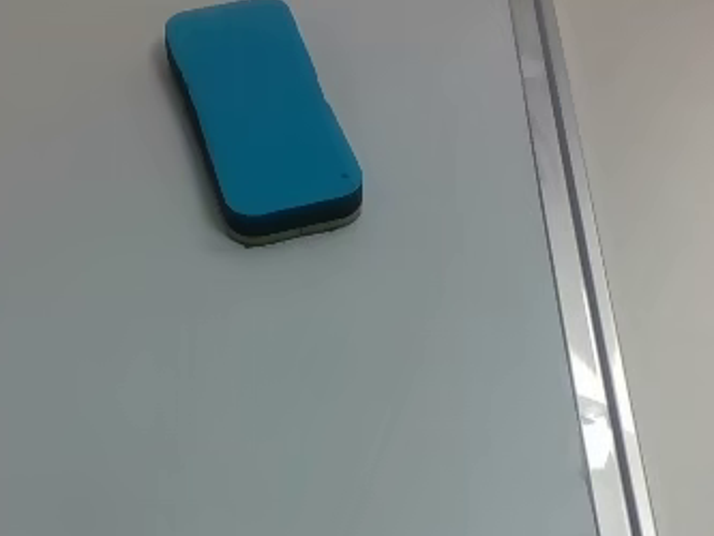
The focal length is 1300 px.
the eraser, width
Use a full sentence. A gripper closing on the eraser needs an opening of about 5.2cm.
